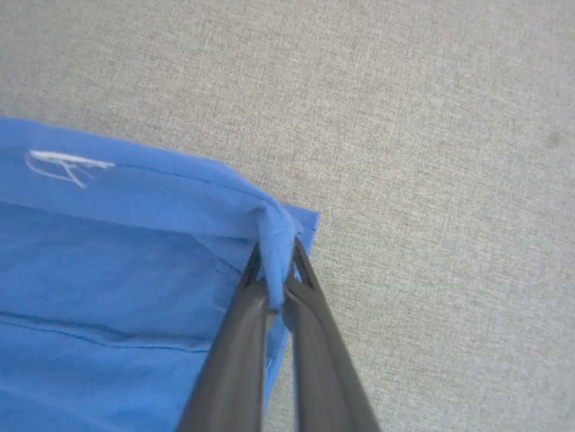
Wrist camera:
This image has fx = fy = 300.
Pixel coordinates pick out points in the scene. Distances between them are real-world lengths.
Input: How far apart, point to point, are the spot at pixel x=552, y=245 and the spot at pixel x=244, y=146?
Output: 17.6 centimetres
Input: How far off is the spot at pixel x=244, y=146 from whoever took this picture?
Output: 14.8 centimetres
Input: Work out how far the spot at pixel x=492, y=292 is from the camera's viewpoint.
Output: 16.0 centimetres
